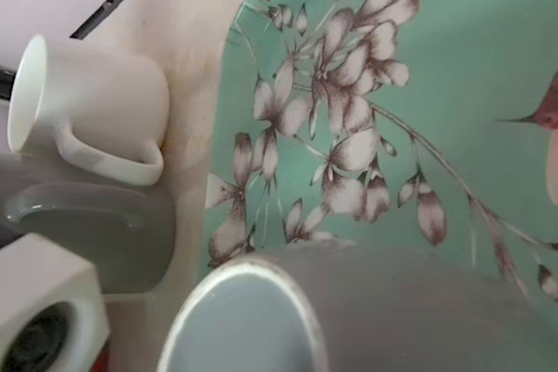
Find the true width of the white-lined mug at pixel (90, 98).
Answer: 4.5 in
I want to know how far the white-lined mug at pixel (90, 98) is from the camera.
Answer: 13.9 in
